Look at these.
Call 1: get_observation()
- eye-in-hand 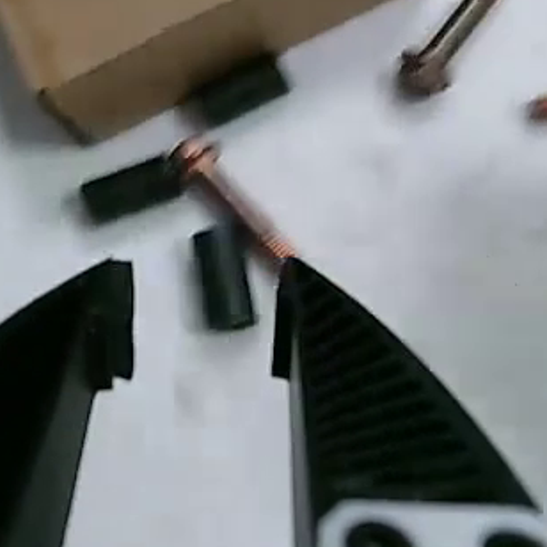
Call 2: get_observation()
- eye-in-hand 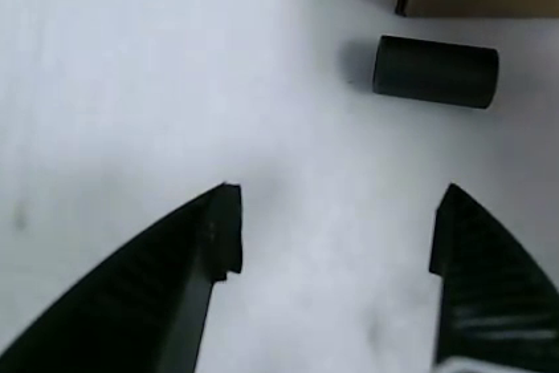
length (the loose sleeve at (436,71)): 3.6 cm
